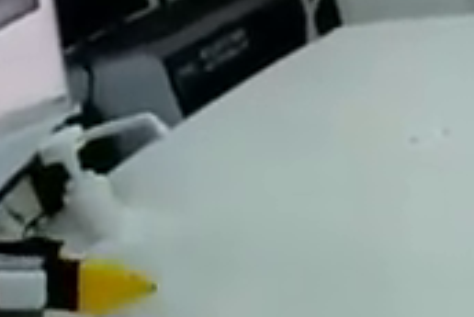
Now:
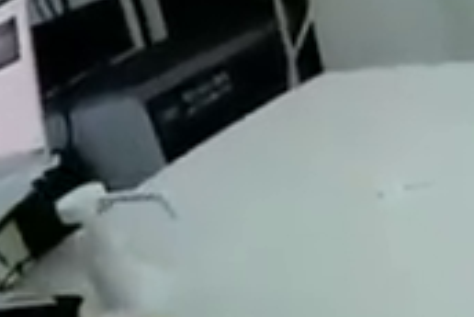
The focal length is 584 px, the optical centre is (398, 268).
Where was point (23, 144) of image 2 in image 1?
[42, 94]
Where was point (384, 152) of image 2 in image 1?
[413, 100]
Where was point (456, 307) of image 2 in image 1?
out of view
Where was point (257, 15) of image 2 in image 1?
out of view
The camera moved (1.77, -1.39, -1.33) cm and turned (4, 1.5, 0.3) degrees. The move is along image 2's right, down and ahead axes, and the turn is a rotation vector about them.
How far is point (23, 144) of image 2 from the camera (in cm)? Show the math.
In image 1: (42, 94)
Lens distortion: too large to triangulate
Estimated depth ≈ 66.8 cm
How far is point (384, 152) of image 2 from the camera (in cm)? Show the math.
In image 1: (413, 100)
Lens distortion: too large to triangulate
Estimated depth ≈ 79.4 cm
